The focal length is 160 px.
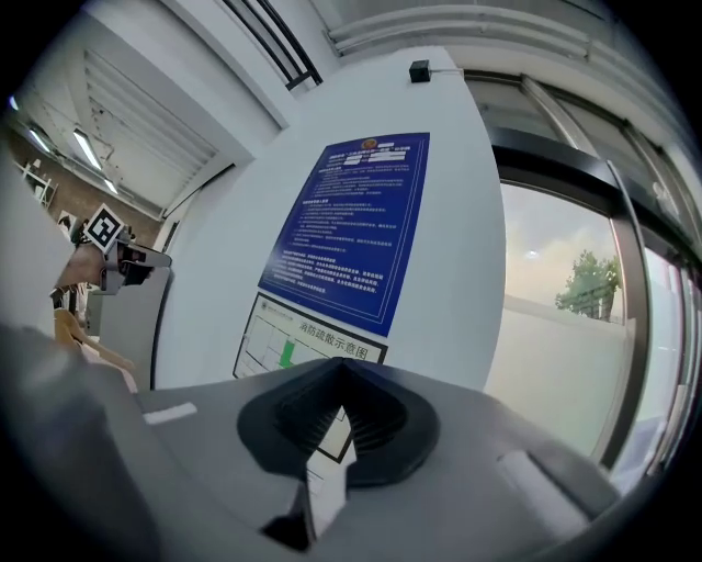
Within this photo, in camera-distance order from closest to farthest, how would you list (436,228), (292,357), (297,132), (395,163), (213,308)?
(436,228), (292,357), (395,163), (213,308), (297,132)

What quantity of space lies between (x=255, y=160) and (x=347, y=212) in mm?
850

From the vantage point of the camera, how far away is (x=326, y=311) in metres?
0.265

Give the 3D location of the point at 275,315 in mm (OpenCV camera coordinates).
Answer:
(-142, 76, 306)

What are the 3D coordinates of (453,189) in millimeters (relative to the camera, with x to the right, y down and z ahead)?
(182, -152, 240)

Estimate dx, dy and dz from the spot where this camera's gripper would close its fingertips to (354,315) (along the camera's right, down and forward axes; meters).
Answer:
(0.016, 0.005, 0.137)

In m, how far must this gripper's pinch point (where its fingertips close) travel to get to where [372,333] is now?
0.129

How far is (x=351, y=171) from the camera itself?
1.127 feet

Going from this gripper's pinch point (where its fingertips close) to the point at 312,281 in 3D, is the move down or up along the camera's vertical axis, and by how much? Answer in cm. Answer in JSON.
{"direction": "up", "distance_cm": 4.5}

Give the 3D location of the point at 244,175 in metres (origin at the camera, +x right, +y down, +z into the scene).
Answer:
(-0.561, -0.548, 0.723)

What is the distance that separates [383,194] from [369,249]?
0.116 meters

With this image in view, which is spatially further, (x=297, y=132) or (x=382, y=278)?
(x=297, y=132)

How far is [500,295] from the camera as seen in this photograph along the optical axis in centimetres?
17.4

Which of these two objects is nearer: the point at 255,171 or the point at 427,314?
the point at 427,314

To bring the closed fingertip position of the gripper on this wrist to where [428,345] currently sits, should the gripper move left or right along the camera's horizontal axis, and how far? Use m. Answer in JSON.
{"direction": "right", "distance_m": 0.110}

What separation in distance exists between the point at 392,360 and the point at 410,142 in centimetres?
44.4

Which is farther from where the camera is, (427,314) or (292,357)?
(292,357)

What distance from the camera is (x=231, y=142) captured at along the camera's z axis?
2.109ft

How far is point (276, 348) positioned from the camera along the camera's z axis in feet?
0.929

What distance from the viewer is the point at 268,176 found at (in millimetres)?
552

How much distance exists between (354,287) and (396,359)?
0.398 ft

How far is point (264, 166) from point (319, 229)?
0.596 metres

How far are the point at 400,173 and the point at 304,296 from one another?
0.985 ft

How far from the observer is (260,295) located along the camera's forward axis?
0.341m

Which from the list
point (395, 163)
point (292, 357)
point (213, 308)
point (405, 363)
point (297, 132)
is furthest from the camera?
point (297, 132)

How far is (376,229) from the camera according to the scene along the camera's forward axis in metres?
0.271

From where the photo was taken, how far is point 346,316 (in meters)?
0.248
